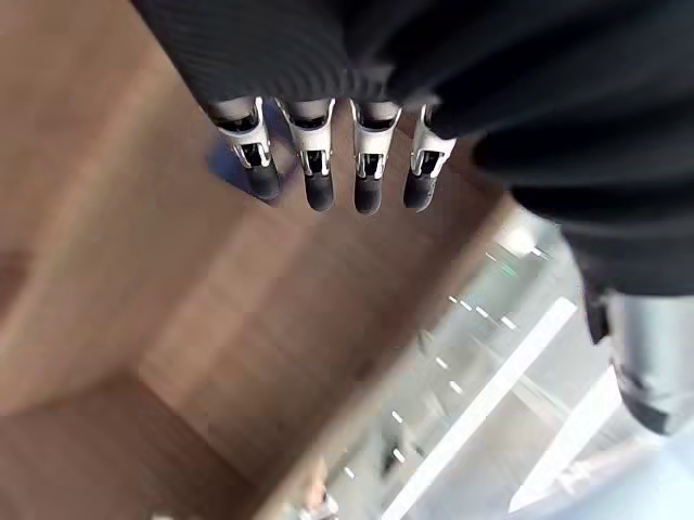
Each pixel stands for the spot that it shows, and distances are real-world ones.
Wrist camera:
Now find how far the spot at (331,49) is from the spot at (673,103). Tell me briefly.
5.5 cm or so.
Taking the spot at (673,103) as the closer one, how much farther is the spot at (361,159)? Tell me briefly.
The spot at (361,159) is 12.6 cm farther back.
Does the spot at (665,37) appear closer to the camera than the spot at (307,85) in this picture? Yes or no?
Yes
